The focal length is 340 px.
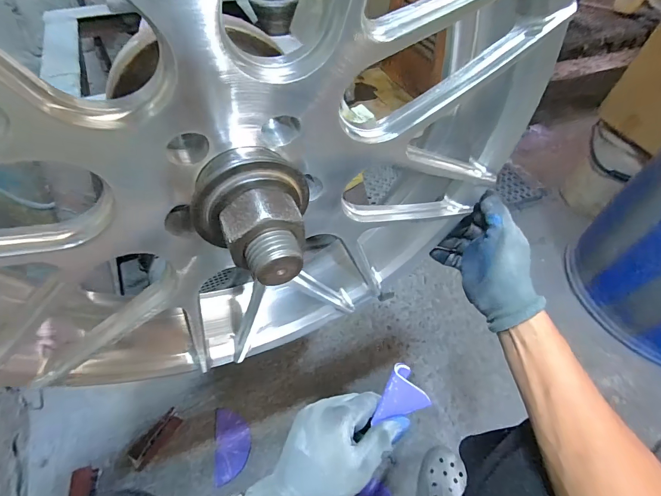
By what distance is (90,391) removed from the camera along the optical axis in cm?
75.3

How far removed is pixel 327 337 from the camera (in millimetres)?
916

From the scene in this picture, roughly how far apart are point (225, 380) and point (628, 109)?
54.04 inches

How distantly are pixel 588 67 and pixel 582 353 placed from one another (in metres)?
1.39

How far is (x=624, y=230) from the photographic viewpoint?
2.856 ft

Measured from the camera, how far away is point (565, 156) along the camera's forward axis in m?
1.57

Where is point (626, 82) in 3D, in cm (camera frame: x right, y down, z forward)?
(88.5, -49.3, 102.2)

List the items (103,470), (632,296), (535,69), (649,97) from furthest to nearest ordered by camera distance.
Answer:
1. (649,97)
2. (632,296)
3. (103,470)
4. (535,69)

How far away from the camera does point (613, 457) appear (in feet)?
0.98

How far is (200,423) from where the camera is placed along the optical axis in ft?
2.52

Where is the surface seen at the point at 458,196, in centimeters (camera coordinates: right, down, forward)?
(15.2, -6.0, 40.6)

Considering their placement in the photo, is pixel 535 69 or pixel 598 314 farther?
pixel 598 314

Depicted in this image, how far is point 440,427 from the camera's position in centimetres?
79.5

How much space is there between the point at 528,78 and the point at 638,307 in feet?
2.93

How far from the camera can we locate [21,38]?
2.594ft

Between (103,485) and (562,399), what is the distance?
2.693ft

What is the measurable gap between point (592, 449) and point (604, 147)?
44.52 inches

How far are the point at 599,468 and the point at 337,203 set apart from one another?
330mm

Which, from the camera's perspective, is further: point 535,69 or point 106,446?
point 106,446

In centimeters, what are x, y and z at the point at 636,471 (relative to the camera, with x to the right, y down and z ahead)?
(26.2, 19.1, 29.4)

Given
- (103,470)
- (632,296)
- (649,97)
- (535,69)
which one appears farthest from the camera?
(649,97)

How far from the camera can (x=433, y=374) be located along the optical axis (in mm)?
874

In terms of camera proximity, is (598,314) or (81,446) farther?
(598,314)
